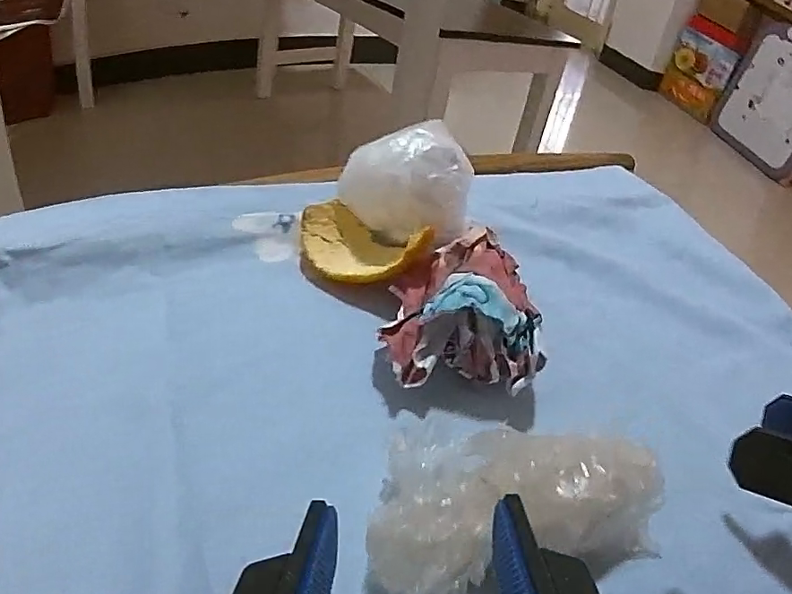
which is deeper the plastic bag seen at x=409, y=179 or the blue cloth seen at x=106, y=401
plastic bag
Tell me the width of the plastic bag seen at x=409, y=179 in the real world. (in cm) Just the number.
5.8
